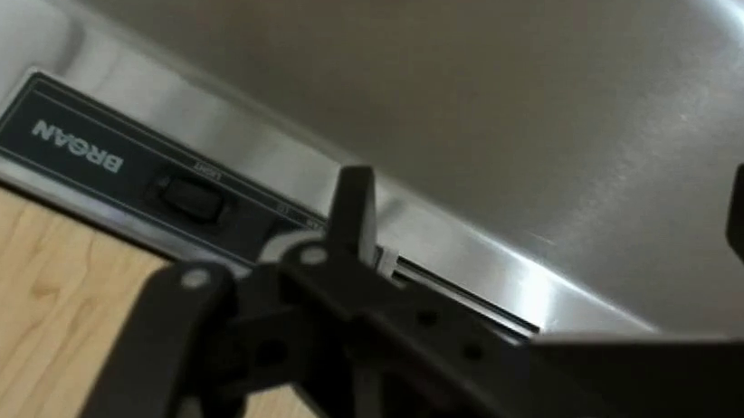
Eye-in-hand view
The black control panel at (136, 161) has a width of 3 centimetres.
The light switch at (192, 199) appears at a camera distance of 24 centimetres.
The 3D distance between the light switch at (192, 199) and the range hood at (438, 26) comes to 11 centimetres.
